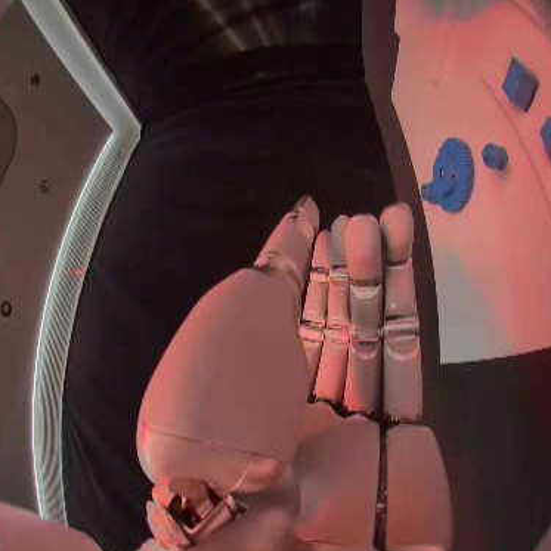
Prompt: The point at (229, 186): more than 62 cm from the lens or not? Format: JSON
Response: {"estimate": true}

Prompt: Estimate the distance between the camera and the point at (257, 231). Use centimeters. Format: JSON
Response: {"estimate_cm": 71.2}

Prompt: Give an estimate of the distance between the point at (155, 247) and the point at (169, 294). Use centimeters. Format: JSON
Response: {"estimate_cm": 23.3}

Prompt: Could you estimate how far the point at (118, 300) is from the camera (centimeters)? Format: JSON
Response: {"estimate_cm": 79.0}

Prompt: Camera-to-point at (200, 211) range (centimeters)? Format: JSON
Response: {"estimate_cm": 81.5}

